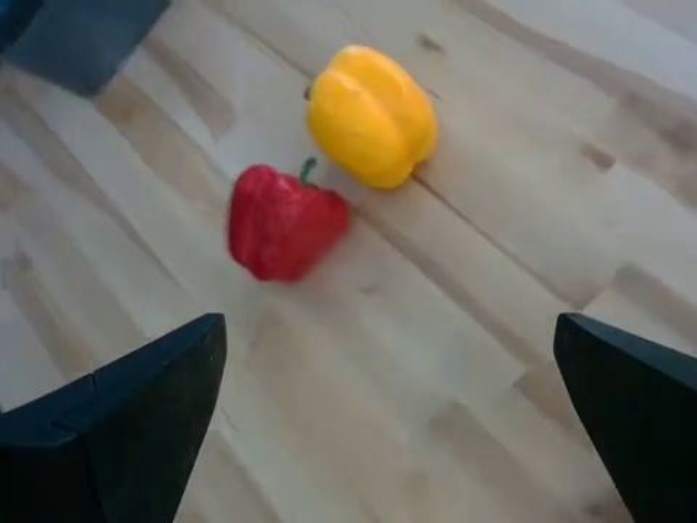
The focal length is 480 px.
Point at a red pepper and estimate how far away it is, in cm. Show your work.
Pixel: (282, 220)
Edge pixels: (230, 209), (330, 248)
Span in pixels = sqrt((330 - 230)^2 + (248 - 209)^2) = 107 px
Real span ≈ 6.9 cm
Depth = focal length * real span / span in pixels = 480 * 6.9 / 107 = 31.0 cm
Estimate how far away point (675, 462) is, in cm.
7.3
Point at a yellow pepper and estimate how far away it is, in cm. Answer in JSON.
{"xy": [372, 118], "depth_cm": 27.0}
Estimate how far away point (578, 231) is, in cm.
29.0
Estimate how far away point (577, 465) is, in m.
0.27
